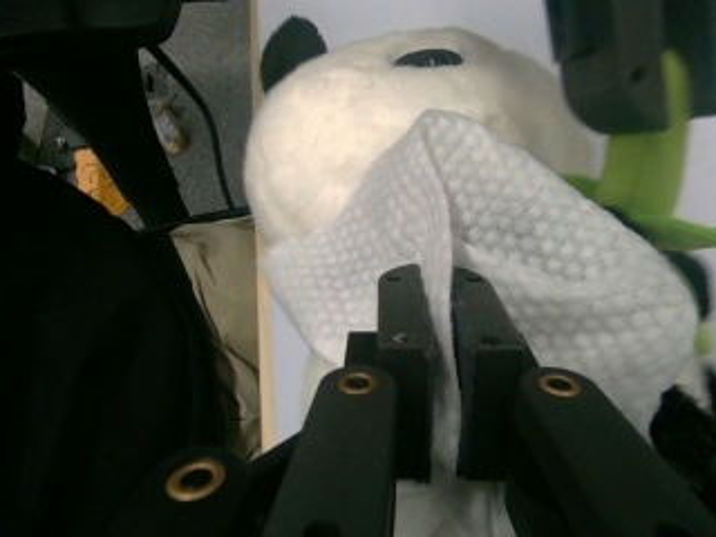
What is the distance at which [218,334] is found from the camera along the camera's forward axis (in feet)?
1.239

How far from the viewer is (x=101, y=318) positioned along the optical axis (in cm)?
32.5

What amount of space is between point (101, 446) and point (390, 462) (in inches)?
11.81

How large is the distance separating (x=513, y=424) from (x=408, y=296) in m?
0.031

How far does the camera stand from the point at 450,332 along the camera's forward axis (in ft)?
0.294

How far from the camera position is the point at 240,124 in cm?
126.9

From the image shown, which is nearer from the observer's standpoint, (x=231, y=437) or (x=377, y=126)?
(x=377, y=126)

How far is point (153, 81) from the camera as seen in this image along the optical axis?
4.616 feet

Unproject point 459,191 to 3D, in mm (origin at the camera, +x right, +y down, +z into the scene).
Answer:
(25, -19, 120)

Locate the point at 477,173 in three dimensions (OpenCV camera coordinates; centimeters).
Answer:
(3.0, -2.4, 11.9)

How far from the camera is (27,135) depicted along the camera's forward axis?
1.338 meters

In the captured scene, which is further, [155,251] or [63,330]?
[155,251]

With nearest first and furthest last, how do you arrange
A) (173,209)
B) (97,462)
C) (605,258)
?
(605,258), (97,462), (173,209)

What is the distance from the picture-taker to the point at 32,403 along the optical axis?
0.931 feet

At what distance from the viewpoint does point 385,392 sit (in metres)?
0.067

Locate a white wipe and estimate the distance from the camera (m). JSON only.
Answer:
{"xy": [533, 258], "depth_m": 0.115}

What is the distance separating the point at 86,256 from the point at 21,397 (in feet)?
0.355

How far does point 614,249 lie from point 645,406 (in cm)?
3.5
